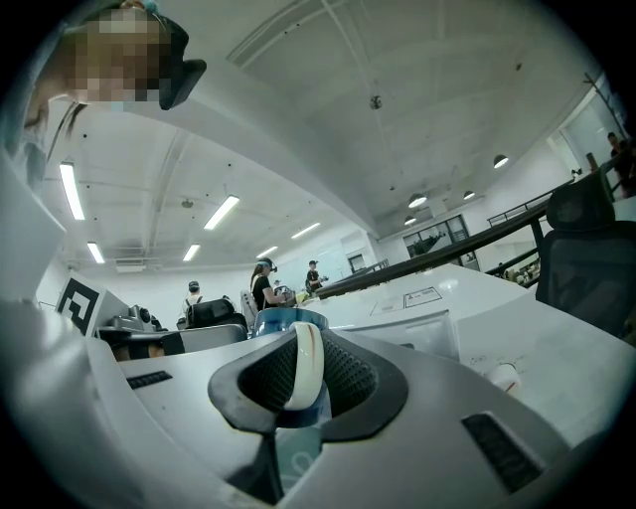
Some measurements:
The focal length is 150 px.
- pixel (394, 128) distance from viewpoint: 1.96 metres
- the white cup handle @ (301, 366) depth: 0.08 metres
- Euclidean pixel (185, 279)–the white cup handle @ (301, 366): 5.86 metres
